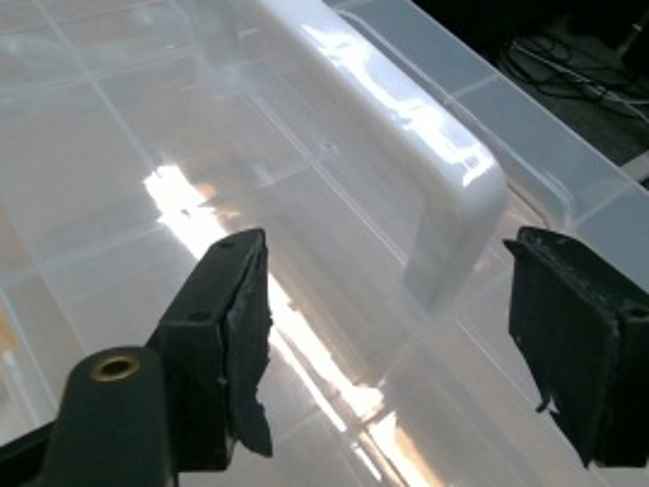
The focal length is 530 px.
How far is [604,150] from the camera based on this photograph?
1.50 m

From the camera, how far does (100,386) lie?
6.4 cm

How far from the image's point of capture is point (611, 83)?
1708 millimetres

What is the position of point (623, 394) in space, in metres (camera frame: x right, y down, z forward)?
(0.041, 0.020, 0.070)

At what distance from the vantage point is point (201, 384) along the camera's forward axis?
7.2 cm

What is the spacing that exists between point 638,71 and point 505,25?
1.820ft

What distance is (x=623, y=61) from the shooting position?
1797 millimetres

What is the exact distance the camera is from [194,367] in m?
0.07

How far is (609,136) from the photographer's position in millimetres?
1546

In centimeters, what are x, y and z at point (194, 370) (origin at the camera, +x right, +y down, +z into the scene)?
(-1.7, 1.7, 7.1)

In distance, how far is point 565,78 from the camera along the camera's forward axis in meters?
1.69

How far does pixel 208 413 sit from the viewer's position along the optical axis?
73 mm

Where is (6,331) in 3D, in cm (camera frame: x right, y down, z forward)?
(-17.2, 4.8, 29.1)
